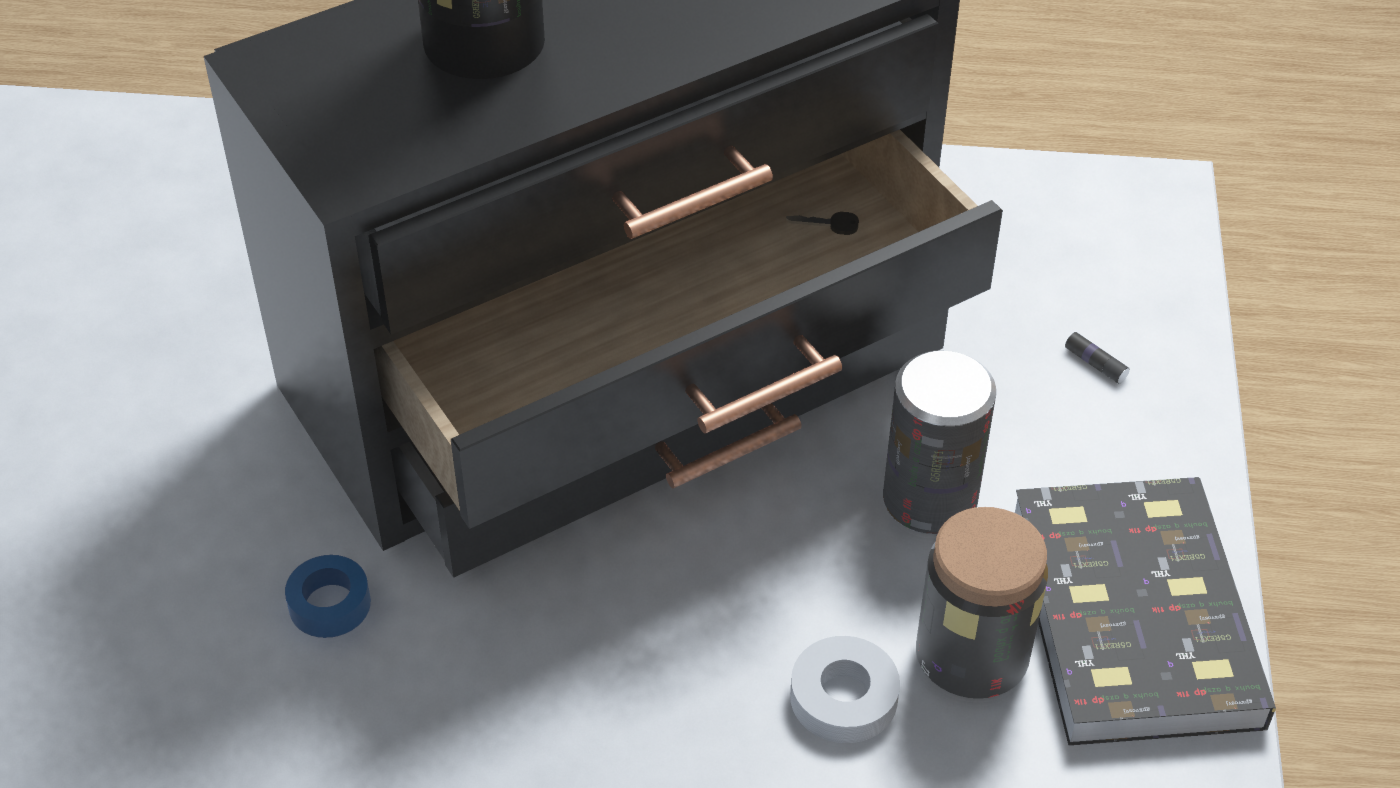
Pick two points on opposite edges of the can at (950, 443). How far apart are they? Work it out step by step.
Physical size ≈ 6.4 cm
Endpoints: (889, 436), (986, 448)
Apparent size = √((986 − 889)² + (448 − 436)²) = 98 px
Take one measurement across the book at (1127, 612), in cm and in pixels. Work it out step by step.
Physical size ≈ 13.3 cm
Endpoints: (1040, 631), (1236, 589)
Apparent size = √((1236 − 1040)² + (631 − 589)²) = 200 px
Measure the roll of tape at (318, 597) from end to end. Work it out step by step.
Physical size ≈ 5.4 cm
Endpoints: (287, 604), (368, 588)
Apparent size = √((368 − 287)² + (604 − 588)²) = 83 px
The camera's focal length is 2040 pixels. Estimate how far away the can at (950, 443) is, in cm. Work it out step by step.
Distance = focal length × physical size / apparent size = 2040 × 6.4 / 98 = 133.2 cm
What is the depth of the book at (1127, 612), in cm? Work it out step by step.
Distance = focal length × physical size / apparent size = 2040 × 13.3 / 200 = 135.7 cm
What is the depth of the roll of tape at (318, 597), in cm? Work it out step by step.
Distance = focal length × physical size / apparent size = 2040 × 5.4 / 83 = 132.7 cm
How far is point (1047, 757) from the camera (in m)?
1.29
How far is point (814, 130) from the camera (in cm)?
132.7
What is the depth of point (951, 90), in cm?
303.4
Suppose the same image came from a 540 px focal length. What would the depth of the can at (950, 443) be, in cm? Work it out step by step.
Distance = focal length × physical size / apparent size = 540 × 6.4 / 98 = 35.3 cm
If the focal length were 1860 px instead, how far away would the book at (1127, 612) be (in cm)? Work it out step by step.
Distance = focal length × physical size / apparent size = 1860 × 13.3 / 200 = 123.7 cm
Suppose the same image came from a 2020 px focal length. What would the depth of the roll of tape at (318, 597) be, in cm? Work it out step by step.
Distance = focal length × physical size / apparent size = 2020 × 5.4 / 83 = 131.4 cm
